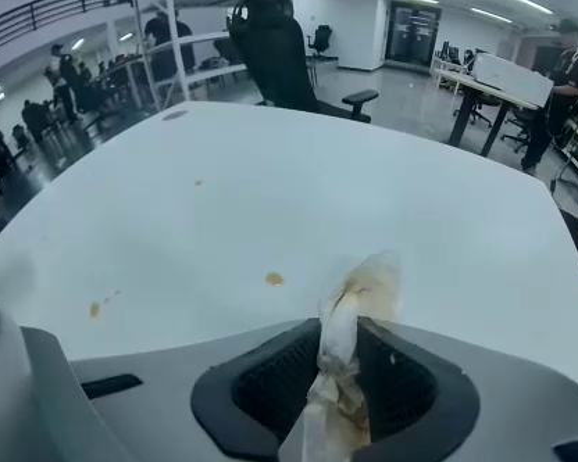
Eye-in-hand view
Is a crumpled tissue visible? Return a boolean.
true
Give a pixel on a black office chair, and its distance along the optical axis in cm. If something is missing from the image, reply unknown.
(x=277, y=39), 59.9 cm
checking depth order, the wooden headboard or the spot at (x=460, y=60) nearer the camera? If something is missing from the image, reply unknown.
unknown
